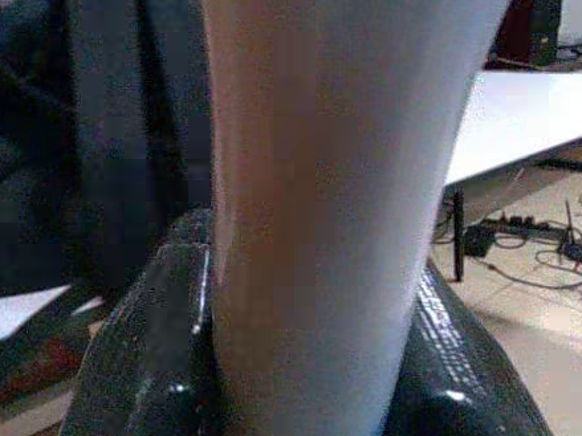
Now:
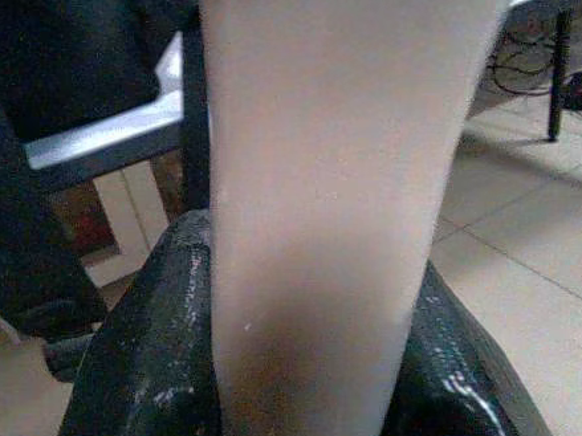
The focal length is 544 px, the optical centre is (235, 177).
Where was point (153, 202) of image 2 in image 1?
hidden
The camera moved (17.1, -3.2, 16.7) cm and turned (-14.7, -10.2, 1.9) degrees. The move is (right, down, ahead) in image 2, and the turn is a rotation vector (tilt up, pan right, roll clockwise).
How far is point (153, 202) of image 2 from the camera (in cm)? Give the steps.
Same point in image 1: hidden, so can't triangulate
Depth ≈ 111.2 cm
